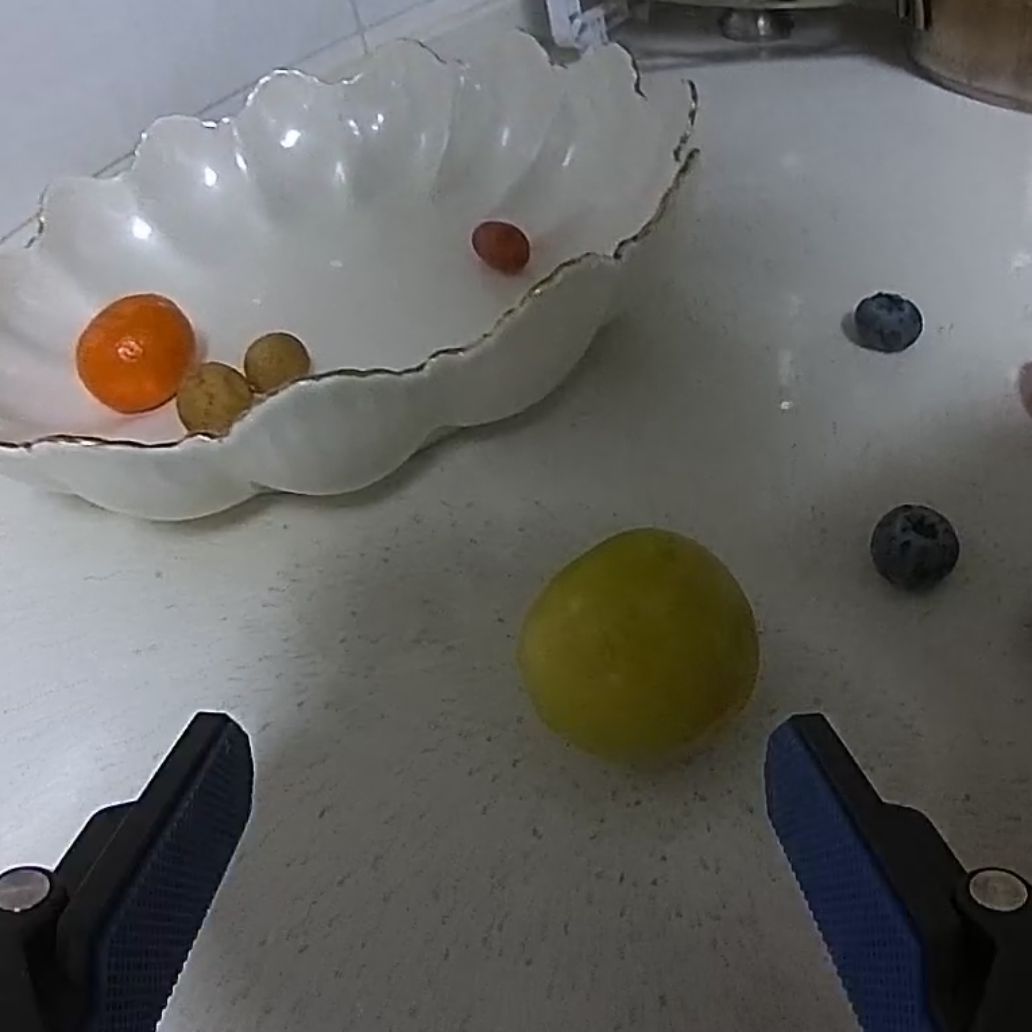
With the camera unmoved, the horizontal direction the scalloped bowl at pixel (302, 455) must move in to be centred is right.
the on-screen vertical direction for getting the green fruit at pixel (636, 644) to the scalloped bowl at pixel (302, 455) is up
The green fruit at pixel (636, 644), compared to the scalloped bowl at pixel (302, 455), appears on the right side in the image.
